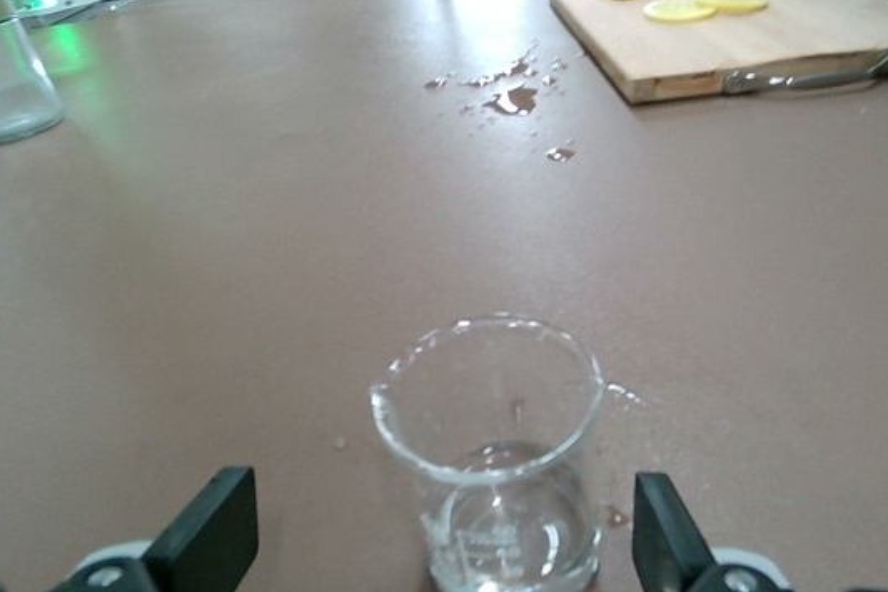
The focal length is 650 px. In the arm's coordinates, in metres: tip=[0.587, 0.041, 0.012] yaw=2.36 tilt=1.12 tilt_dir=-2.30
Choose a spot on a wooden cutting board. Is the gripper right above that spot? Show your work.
Wooden cutting board: pixel (820, 25)
Where the gripper would land: (457, 512)
Gap right in the picture ≈ 0.252 m
Gap up in the picture ≈ 0.364 m
Picture right, in the arm's axes = (cos(yaw), sin(yaw)) = (cos(2.36), sin(2.36)) = (-0.710, 0.704)
Picture up, in the arm's axes = (-sin(yaw), cos(yaw)) = (-0.704, -0.710)
Move = gap right * picture right + gap up * picture up = 0.252 * (-0.710, 0.704) + 0.364 * (-0.704, -0.710) = (-0.435, -0.081) m
Goal = tip + move = (0.587, 0.041) + (-0.435, -0.081) = (0.152, -0.040) m
Distance to move = sqrt((-0.435)^2 + (-0.081)^2) = 0.442 m
Lined up (within 0.02 m)? 0.442 >= 0.02, so no
